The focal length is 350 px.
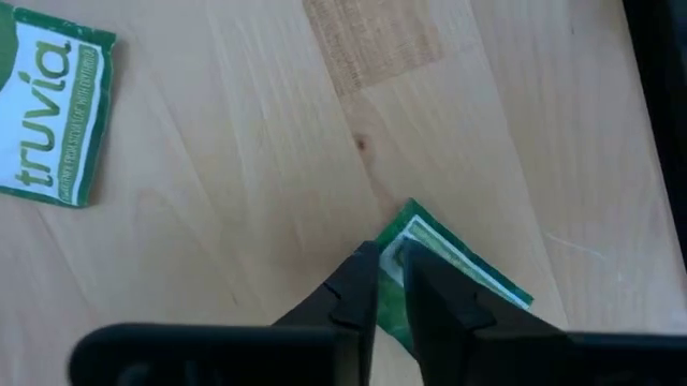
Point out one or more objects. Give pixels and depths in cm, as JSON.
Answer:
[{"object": "Truvia sachet", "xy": [48, 118], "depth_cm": 9.1}]

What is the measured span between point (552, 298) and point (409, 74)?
3.46 inches

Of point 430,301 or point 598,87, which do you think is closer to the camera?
point 430,301

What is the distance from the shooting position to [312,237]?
0.10 meters

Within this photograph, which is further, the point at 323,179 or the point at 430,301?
the point at 323,179

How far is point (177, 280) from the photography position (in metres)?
0.10

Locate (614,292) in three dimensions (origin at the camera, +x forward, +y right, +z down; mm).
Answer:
(119, 92, 33)

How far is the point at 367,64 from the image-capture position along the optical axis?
0.10 m

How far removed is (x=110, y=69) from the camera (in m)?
0.09

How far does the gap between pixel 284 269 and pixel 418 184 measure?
48 millimetres

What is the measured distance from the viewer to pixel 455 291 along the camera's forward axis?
0.07m

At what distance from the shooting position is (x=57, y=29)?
0.09 m

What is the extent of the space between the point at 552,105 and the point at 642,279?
7.0 centimetres

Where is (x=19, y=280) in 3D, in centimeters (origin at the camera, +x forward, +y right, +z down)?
(9.7, -9.2, 2.4)

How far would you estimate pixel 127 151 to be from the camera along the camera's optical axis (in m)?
0.10

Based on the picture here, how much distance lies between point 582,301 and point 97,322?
15.5cm

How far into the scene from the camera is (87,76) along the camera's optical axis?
0.09 m
